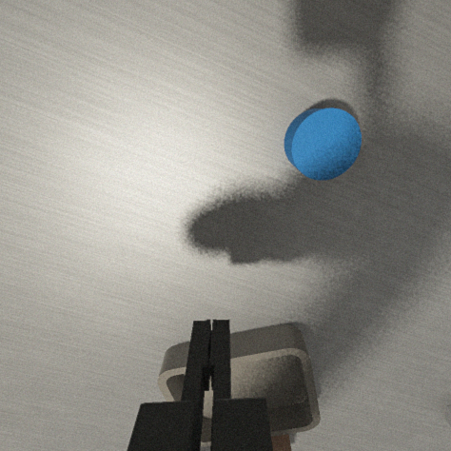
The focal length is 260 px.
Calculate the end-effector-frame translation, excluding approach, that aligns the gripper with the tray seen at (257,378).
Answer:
Right: 3.0 cm / down: 10.5 cm
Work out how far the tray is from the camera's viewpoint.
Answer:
21.5 cm
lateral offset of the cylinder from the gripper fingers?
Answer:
Right: 5.3 cm
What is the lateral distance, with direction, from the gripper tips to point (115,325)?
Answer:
Left: 7.6 cm
